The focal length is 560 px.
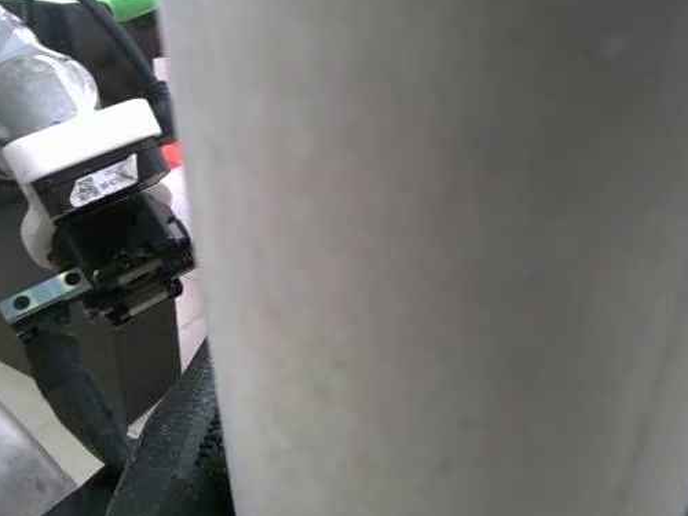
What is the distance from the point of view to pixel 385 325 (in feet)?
0.157

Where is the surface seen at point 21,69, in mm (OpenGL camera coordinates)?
(-148, 87, -252)

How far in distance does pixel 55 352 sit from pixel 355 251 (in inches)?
8.47

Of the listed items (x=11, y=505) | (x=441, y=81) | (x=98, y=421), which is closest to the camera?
(x=441, y=81)

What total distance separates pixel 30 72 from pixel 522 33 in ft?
0.901

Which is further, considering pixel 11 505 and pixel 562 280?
pixel 11 505

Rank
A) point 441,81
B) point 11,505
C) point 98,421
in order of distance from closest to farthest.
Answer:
1. point 441,81
2. point 98,421
3. point 11,505

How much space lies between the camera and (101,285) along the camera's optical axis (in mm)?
230

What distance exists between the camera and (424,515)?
5.6 cm

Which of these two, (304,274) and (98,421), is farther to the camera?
(98,421)

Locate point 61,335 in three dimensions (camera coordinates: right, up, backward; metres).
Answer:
(-0.114, -0.031, -0.226)

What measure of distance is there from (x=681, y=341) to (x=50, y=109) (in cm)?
26.7

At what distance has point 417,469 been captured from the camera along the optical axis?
0.054m

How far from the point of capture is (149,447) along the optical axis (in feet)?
0.222

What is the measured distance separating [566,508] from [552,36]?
44 millimetres

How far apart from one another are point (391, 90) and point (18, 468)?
1.347 ft

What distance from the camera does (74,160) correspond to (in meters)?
0.200

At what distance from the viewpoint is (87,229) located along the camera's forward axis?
0.737 ft

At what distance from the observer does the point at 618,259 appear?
0.143 ft

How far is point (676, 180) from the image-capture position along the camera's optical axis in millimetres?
41

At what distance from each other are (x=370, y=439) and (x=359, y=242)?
2.0cm

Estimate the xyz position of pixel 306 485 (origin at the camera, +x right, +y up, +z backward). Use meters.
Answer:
(-0.004, -0.023, -0.058)

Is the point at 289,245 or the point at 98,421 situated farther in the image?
the point at 98,421
